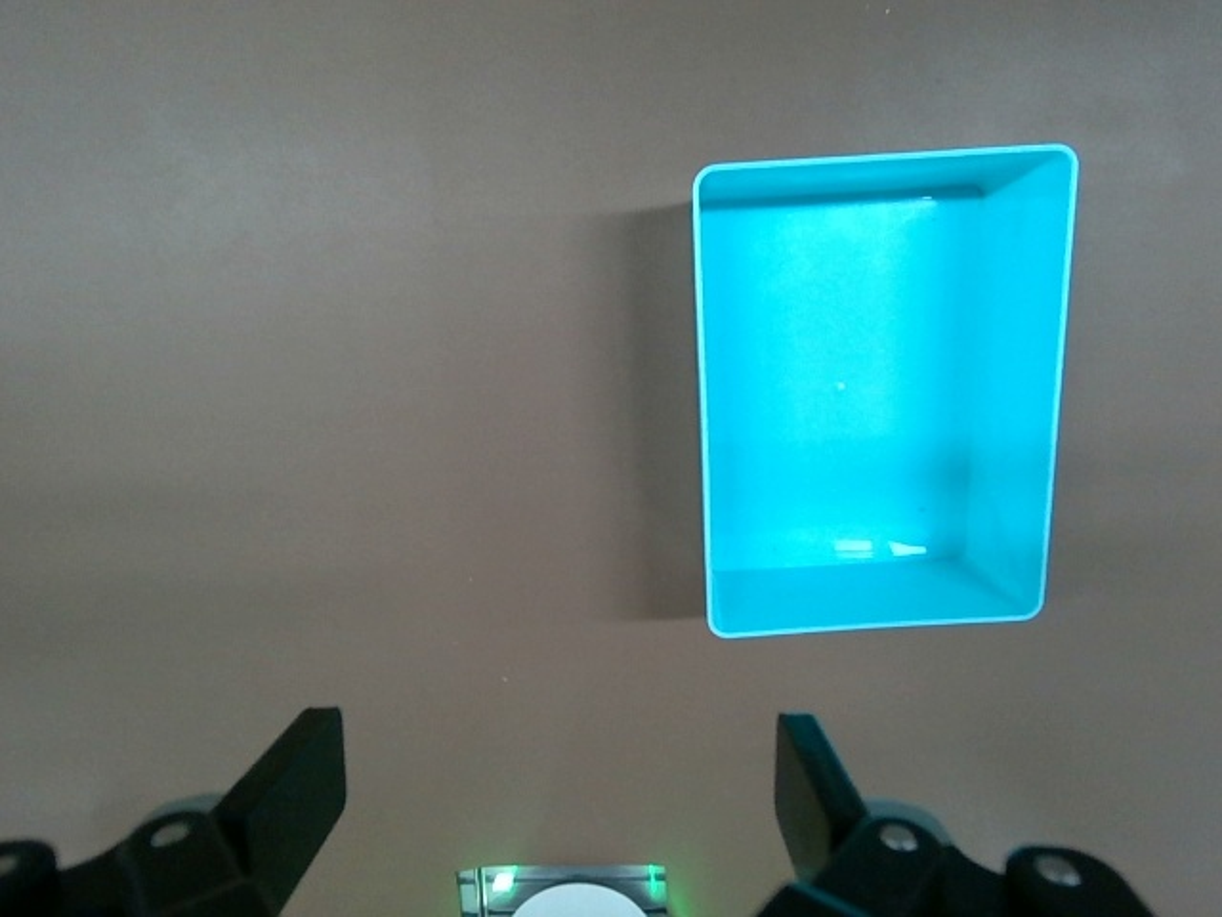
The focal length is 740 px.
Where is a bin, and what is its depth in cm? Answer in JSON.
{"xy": [1022, 383], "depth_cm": 52.6}
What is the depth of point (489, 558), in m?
0.622
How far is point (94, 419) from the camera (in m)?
0.593
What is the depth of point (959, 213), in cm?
56.1
